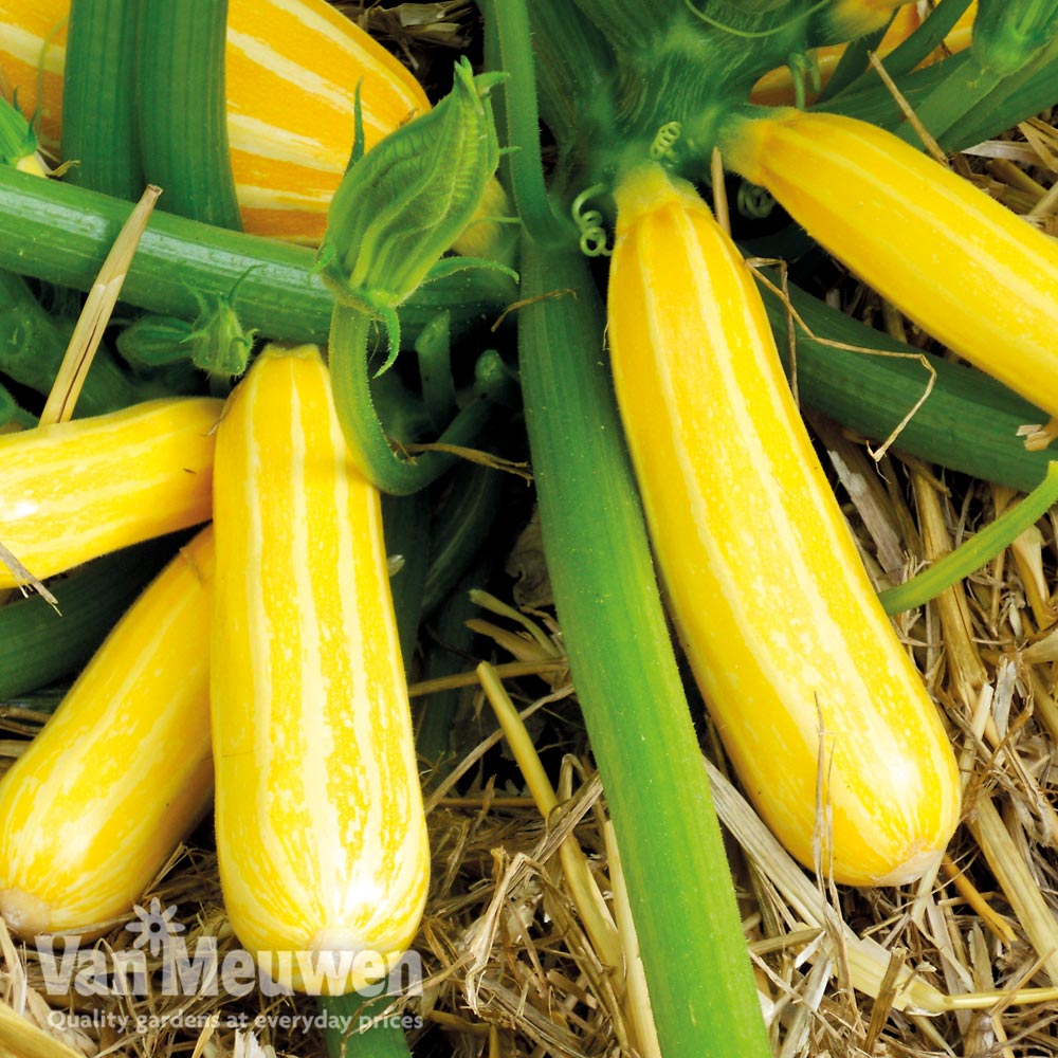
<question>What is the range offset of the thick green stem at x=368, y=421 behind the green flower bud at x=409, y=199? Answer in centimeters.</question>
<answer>8.8</answer>
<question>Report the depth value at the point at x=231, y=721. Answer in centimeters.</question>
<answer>49.0</answer>
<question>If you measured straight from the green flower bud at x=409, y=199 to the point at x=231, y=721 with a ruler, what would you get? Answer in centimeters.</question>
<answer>15.4</answer>
